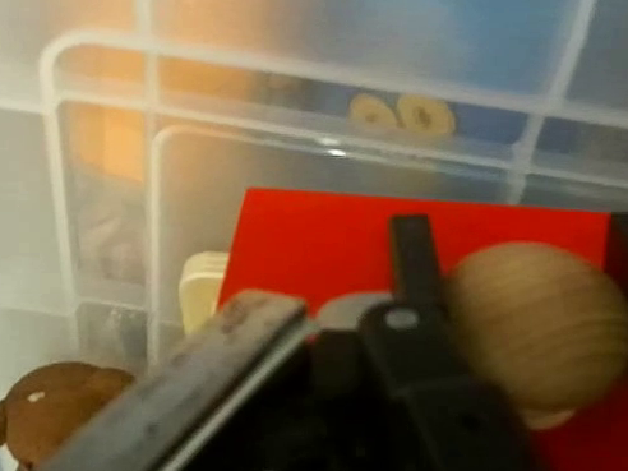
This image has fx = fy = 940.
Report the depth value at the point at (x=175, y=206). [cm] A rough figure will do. In camera coordinates, the point at (x=175, y=206) has a depth of 23 centimetres.
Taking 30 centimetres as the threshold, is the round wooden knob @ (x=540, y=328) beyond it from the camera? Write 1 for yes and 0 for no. 0
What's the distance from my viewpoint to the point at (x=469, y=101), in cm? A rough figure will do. Looking through the camera, the point at (x=469, y=101) is about 19 centimetres away.
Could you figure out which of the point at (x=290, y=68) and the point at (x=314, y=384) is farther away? For the point at (x=290, y=68) versus the point at (x=314, y=384), the deeper object is the point at (x=290, y=68).
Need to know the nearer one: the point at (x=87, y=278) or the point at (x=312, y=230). Measured from the camera, the closer of the point at (x=87, y=278) and the point at (x=312, y=230) is the point at (x=312, y=230).
